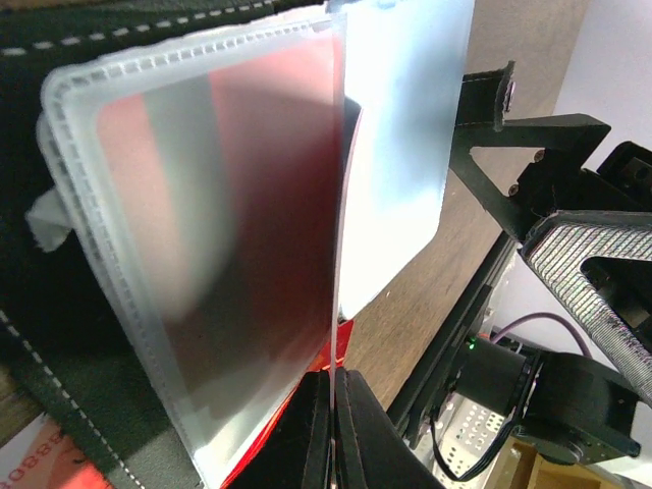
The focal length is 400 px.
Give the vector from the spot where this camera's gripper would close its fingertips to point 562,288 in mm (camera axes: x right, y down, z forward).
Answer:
(65, -23, 17)

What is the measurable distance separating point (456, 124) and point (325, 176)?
0.096 m

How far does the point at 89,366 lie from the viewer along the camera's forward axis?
65mm

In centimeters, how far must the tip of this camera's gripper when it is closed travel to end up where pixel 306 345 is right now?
2.8

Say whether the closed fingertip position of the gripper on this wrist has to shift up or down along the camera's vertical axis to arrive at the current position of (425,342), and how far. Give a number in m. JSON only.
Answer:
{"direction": "down", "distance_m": 0.038}

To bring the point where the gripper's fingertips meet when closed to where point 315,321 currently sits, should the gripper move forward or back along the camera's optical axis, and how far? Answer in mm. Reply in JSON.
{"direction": "forward", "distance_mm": 27}

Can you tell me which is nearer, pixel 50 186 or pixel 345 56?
pixel 50 186

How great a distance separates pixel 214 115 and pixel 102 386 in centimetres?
5.0

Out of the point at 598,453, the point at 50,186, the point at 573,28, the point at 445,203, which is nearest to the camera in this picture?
the point at 50,186

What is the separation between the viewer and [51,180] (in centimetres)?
5.0

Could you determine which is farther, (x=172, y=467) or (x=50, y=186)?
(x=172, y=467)

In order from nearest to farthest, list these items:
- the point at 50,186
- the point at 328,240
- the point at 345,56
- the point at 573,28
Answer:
the point at 50,186
the point at 345,56
the point at 328,240
the point at 573,28

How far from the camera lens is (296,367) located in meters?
0.122

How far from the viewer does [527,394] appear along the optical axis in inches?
14.25

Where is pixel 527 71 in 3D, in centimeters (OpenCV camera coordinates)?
(14.0, -12.5, 28.1)

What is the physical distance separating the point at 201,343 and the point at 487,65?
19.7 centimetres

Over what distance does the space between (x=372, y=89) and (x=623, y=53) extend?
1.719 feet

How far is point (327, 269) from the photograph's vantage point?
117 millimetres

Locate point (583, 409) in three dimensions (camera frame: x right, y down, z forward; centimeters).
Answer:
(20.9, 13.3, 32.6)

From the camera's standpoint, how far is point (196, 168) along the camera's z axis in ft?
0.199

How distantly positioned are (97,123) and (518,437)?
40.3 centimetres

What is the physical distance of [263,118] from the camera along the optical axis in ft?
0.230

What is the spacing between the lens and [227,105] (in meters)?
0.062

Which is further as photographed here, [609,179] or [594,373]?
[594,373]

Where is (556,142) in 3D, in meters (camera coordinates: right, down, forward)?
(0.102, -0.048, 0.178)

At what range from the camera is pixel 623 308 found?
11.3cm

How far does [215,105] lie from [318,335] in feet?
0.279
